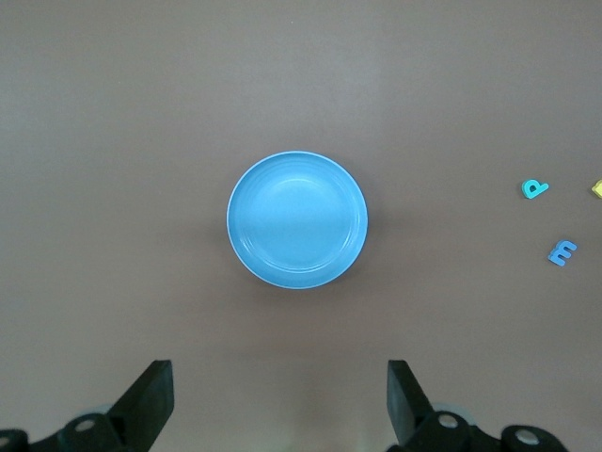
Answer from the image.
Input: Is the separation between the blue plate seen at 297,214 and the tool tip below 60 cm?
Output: Yes
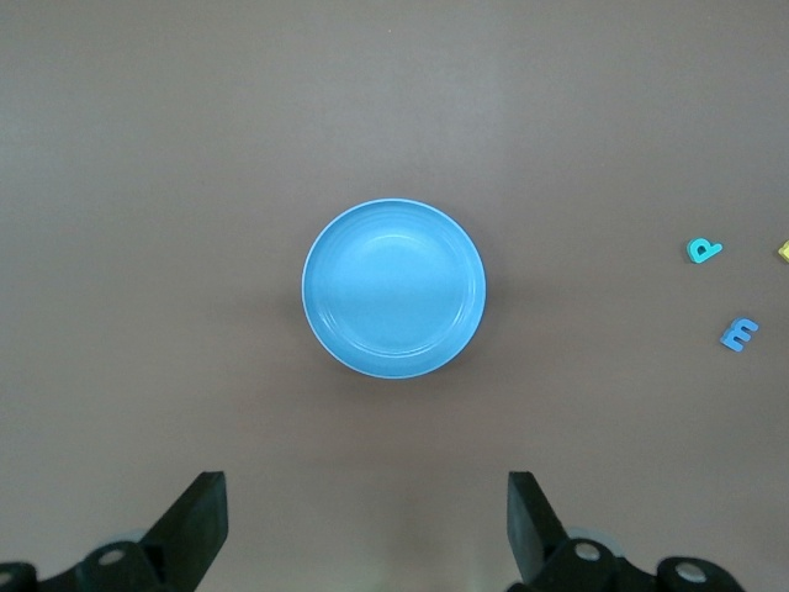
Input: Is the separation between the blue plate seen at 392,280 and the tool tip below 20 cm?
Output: No
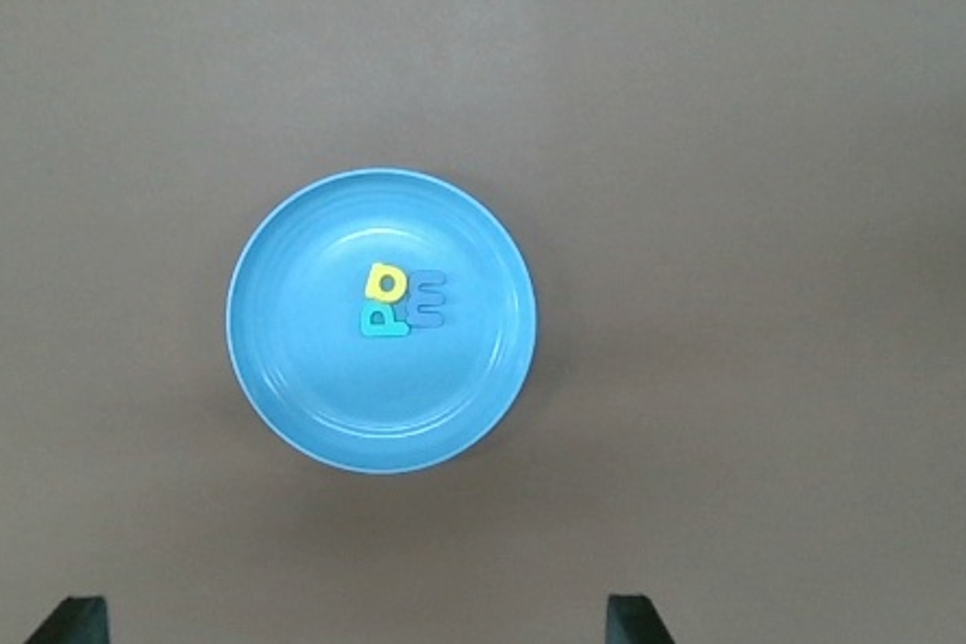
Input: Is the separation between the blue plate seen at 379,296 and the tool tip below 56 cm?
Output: Yes
